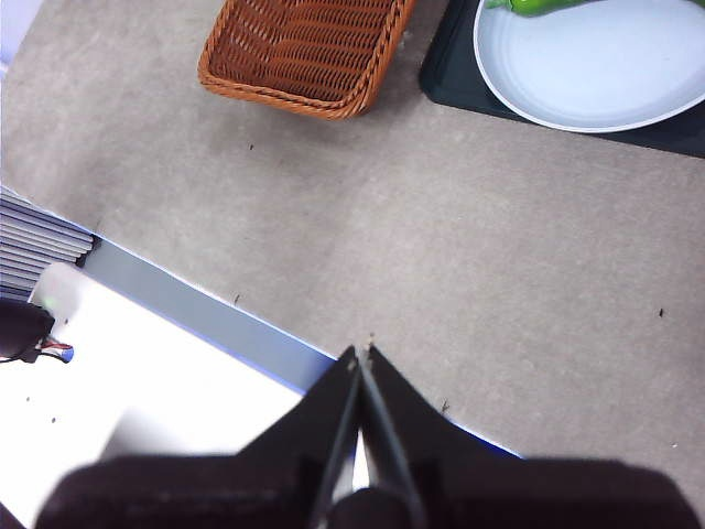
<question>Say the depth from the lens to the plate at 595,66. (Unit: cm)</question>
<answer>Roughly 38.8 cm.</answer>
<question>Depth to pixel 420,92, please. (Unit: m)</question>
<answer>Roughly 0.450 m.</answer>
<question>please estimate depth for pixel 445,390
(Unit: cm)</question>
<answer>Roughly 37.6 cm.</answer>
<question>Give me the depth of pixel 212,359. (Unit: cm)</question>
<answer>Roughly 47.6 cm.</answer>
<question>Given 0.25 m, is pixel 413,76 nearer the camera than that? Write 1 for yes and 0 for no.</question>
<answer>0</answer>
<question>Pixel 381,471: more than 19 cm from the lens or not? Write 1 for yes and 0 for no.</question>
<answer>0</answer>
